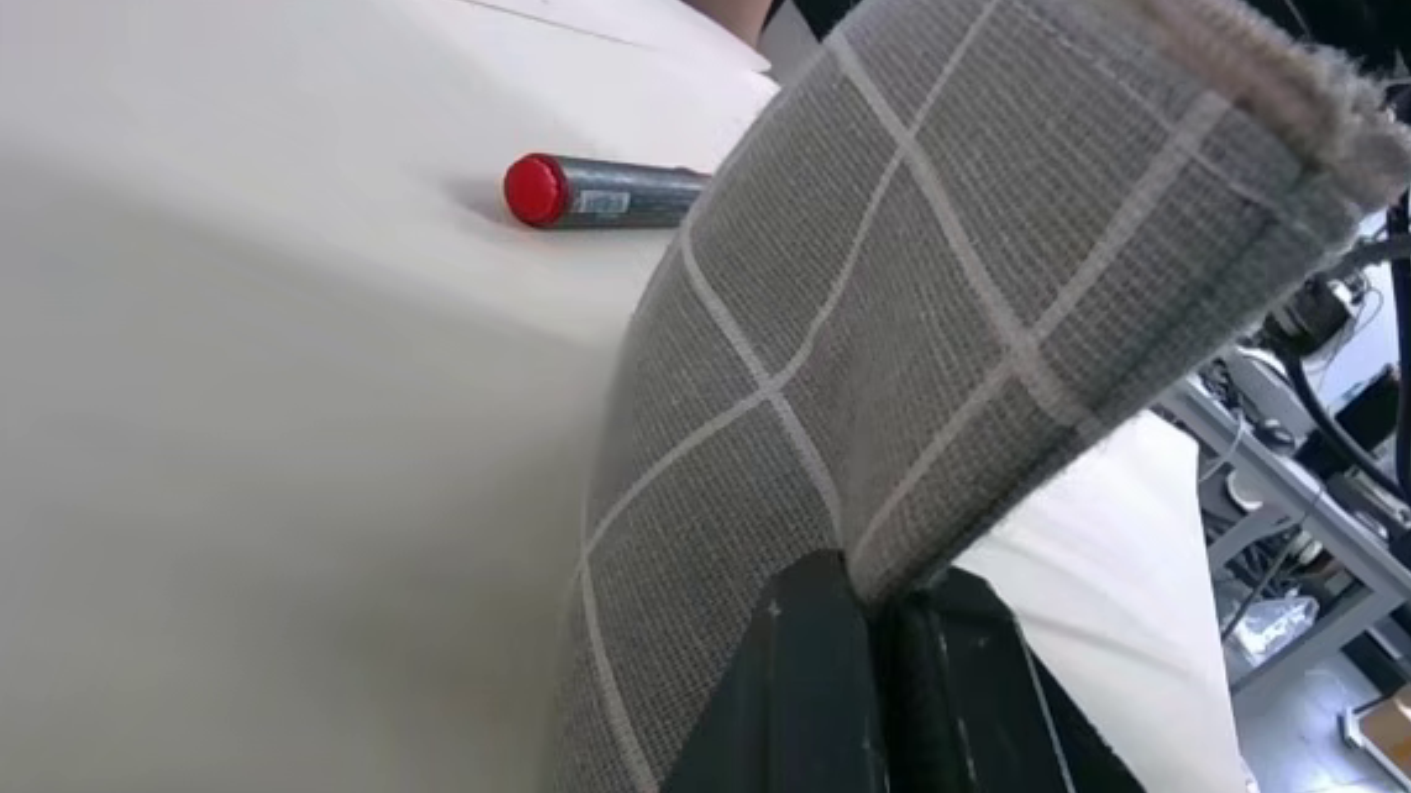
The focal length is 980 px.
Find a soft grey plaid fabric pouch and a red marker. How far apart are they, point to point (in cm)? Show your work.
Soft grey plaid fabric pouch: at (1051, 166), depth ≈ 7.7 cm
Red marker: at (552, 191), depth ≈ 23.3 cm
Gap in the image plane ≈ 9.3 cm
Depth gap = 23.3 − 7.7 = 15.6 cm
Total distance = √(gap in the image plane² + depth gap²) = √(9.3² + 15.6²) = 18.2 cm
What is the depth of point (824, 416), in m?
0.106
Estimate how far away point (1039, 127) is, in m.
0.081
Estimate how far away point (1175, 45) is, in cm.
7.1
